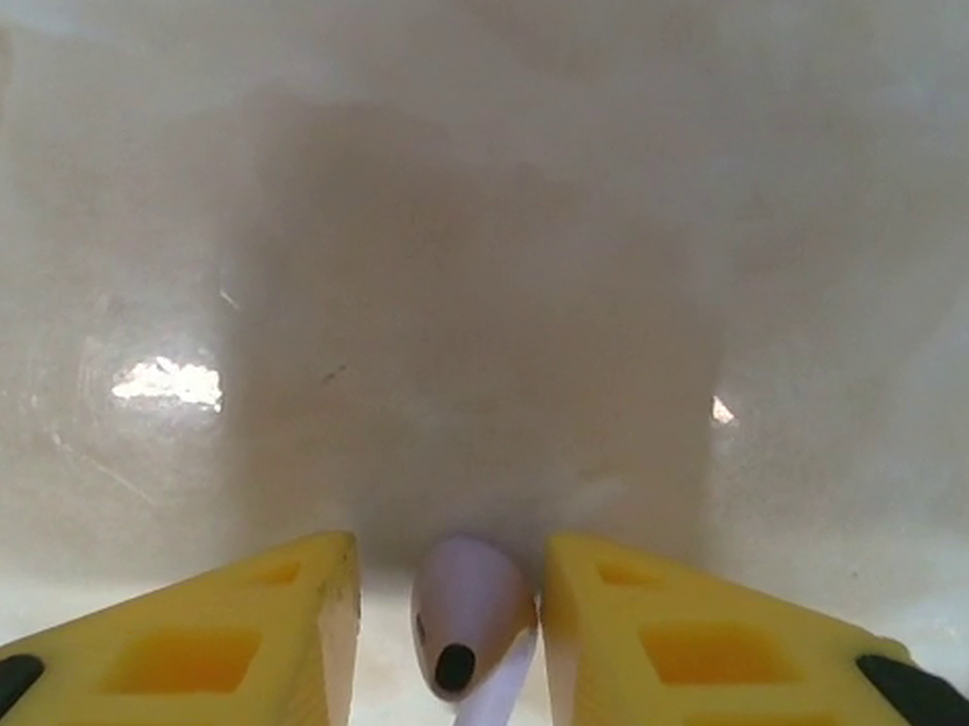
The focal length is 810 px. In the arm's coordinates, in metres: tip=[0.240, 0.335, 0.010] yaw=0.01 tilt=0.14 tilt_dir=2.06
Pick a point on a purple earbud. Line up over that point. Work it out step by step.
Purple earbud: pixel (469, 611)
Going straight down, the gripper lands at: (451, 570)
Gap right in the image ≈ 0.002 m
Gap up in the image ≈ 0.000 m
Image right, in the arm's axes = (cos(yaw), sin(yaw)) = (cos(0.01), sin(0.01)) = (1.000, 0.010)
Image up, in the arm's axes = (-sin(yaw), cos(yaw)) = (-0.010, 1.000)
Move = gap right · image right + gap up · image up = 0.002 · (1.000, 0.010) + 0.000 · (-0.010, 1.000) = (0.002, 0.000) m
Goal = tip + move = (0.240, 0.335) + (0.002, 0.000) = (0.242, 0.335) m
Distance to move = √(0.002² + 0.000²) = 0.002 m
Lined up before the move (within 0.02 m)? 0.002 < 0.02, so yes
